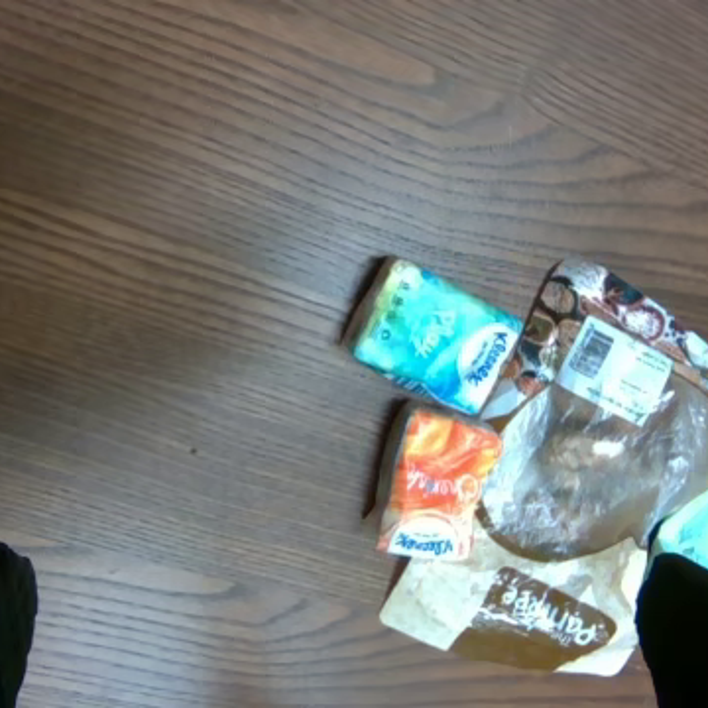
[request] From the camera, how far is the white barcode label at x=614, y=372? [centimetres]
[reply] 32.6
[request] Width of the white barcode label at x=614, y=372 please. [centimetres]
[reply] 4.9
